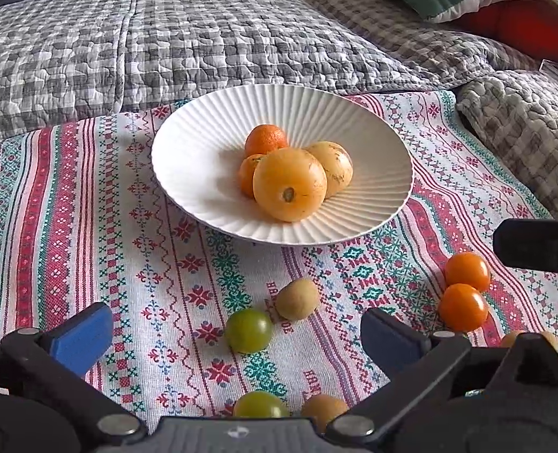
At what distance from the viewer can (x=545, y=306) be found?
0.877 ft

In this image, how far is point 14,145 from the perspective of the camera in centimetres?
33.3

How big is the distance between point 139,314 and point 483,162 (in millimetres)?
373

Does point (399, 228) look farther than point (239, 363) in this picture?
Yes

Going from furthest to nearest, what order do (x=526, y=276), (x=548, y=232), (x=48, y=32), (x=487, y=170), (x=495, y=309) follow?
1. (x=48, y=32)
2. (x=487, y=170)
3. (x=526, y=276)
4. (x=495, y=309)
5. (x=548, y=232)

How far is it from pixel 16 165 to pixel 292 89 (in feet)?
0.94

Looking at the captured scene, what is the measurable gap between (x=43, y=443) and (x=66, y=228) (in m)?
0.27

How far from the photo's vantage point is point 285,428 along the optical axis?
0.205ft

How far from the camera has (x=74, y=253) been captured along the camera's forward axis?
259 mm

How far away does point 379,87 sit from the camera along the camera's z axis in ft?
1.44

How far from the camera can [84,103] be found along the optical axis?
0.37 meters

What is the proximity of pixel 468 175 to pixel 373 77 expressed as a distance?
16.2 cm

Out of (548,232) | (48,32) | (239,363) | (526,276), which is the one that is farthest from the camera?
(48,32)

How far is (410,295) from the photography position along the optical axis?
27.4 centimetres

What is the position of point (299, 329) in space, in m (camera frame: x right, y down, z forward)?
(0.013, 0.065, 0.250)

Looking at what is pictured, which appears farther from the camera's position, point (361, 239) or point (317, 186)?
point (361, 239)

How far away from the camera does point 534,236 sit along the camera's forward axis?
132 mm

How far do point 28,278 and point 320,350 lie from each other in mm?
206

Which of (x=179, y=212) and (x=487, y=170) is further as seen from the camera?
(x=487, y=170)

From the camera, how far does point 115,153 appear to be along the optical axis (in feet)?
1.12

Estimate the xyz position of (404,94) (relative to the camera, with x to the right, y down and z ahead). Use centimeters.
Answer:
(14.8, -15.0, 42.9)

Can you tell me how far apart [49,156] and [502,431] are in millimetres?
398

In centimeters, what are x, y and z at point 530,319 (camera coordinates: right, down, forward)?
(19.6, 7.2, 25.8)
